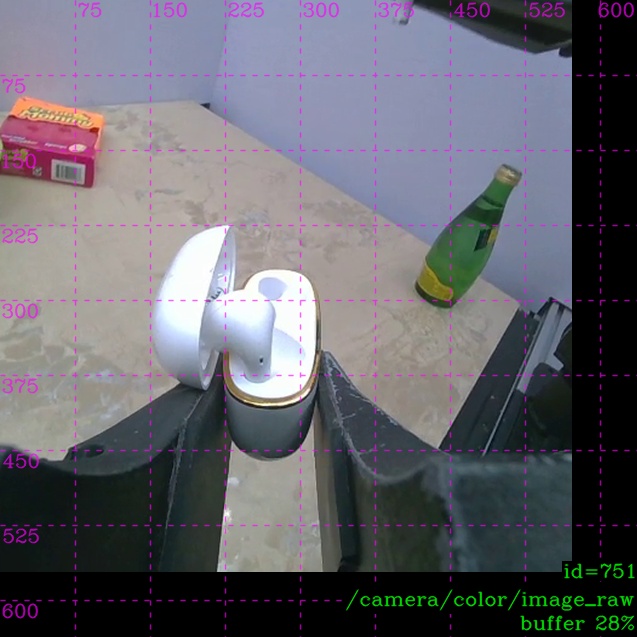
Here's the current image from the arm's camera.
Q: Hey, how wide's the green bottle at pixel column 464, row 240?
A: Roughly 5.7 centimetres.
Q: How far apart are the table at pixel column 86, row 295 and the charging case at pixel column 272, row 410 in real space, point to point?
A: Roughly 38.1 centimetres.
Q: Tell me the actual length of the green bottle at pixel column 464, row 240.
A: Roughly 18.6 centimetres.
